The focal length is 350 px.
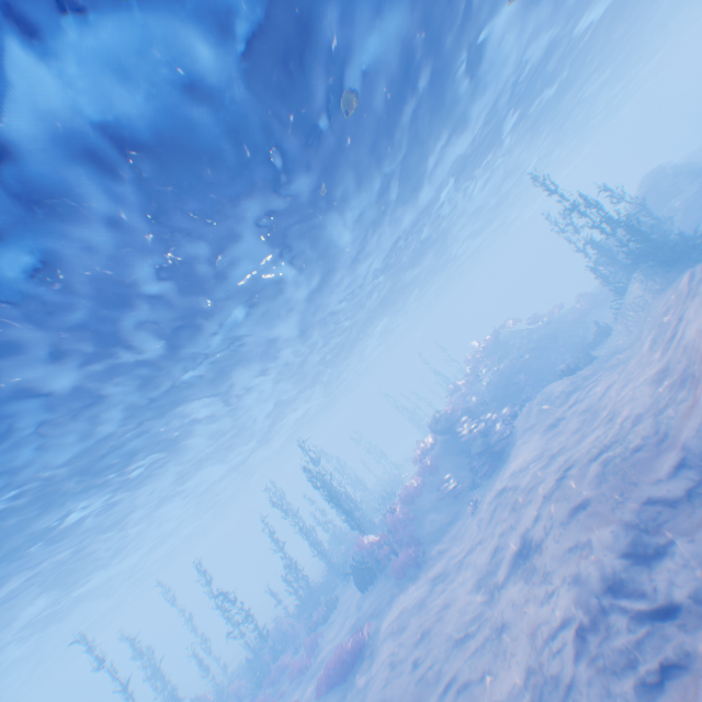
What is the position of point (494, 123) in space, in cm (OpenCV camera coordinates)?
(788, -1253, 1933)

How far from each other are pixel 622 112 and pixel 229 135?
67.7 meters

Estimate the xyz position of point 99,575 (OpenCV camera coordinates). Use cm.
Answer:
(-2096, 1867, 2922)

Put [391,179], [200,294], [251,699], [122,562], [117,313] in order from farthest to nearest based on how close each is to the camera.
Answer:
1. [122,562]
2. [251,699]
3. [391,179]
4. [200,294]
5. [117,313]

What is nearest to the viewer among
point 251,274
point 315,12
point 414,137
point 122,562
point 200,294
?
point 315,12

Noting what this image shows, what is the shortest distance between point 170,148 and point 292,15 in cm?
373

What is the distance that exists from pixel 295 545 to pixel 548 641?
70.6 m

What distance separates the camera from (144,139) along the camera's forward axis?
22.9ft

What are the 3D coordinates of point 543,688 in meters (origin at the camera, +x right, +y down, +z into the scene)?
(3.34, 5.86, 6.10)

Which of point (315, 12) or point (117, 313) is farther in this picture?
point (117, 313)

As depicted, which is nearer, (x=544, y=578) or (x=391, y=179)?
(x=544, y=578)

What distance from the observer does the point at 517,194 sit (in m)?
39.3

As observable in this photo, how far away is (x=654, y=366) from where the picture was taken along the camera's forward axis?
952 centimetres

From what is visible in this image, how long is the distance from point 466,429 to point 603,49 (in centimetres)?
2746

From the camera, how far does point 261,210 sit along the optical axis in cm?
1091

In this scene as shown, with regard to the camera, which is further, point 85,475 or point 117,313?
point 85,475

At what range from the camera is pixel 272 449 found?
46031mm

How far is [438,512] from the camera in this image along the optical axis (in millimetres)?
17266

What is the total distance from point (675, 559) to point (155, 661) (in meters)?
30.6

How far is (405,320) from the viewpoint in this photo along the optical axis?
1873 inches

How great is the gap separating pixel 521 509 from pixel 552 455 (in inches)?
90.9

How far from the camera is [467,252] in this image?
43.8 metres

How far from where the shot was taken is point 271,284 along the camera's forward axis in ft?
48.2
